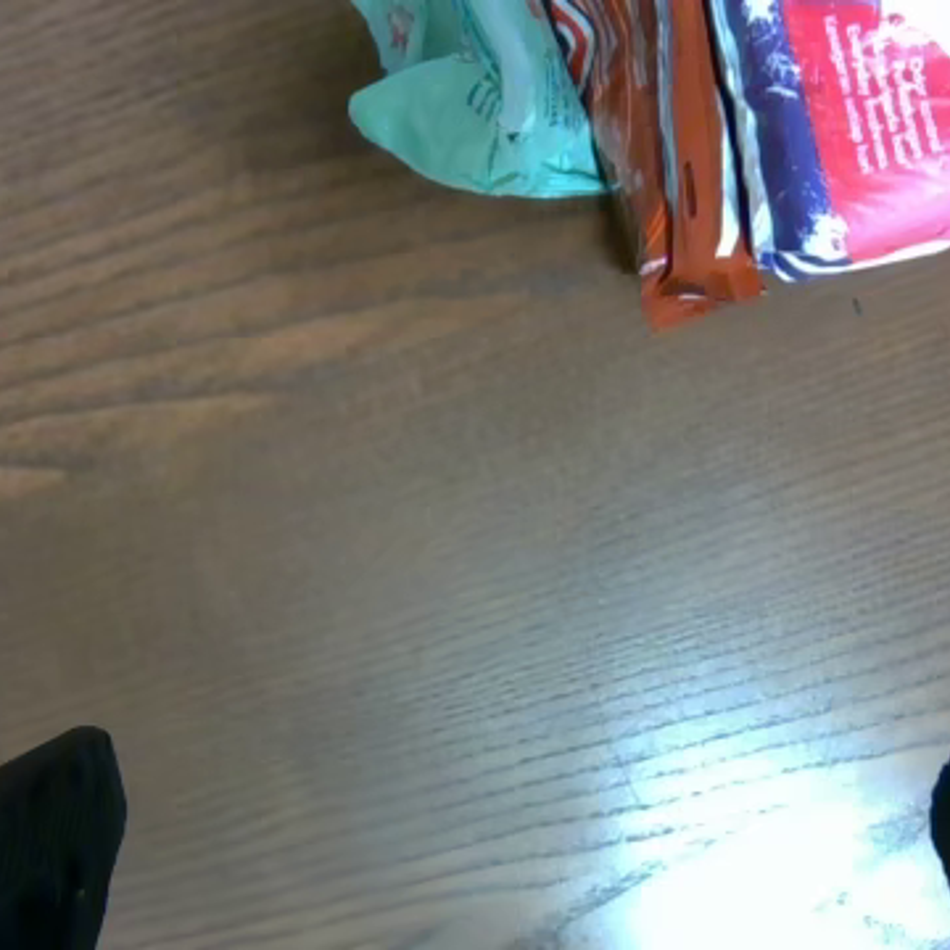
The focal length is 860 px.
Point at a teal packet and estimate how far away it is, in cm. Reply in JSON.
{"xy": [471, 109], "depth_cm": 22.5}
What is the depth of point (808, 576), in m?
0.27
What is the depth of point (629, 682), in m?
0.27
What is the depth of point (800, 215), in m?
0.22
